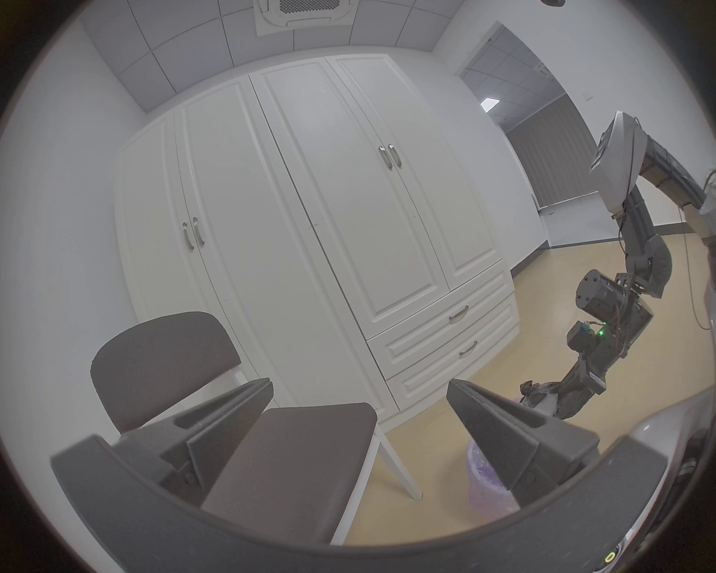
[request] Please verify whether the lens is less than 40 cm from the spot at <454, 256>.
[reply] no
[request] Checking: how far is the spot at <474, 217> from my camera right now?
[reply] 0.778 m
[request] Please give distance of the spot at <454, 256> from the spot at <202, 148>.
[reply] 1.124 m
